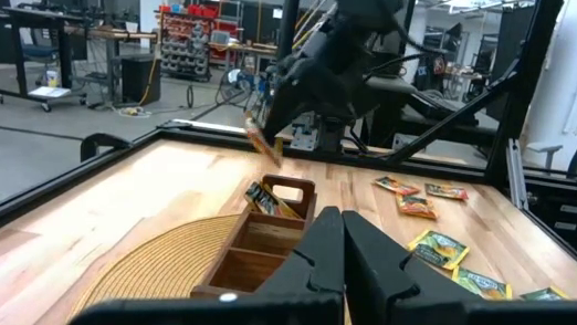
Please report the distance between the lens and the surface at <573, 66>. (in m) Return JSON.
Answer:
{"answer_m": 3.240}
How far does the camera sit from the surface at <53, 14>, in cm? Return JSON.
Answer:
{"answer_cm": 254.2}
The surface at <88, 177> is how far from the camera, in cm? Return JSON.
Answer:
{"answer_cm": 66.5}
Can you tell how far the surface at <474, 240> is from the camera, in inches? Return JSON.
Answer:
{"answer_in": 24.5}
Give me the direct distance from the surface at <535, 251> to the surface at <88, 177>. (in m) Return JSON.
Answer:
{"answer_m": 0.814}
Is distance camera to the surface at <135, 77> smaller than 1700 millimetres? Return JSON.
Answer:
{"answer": false}
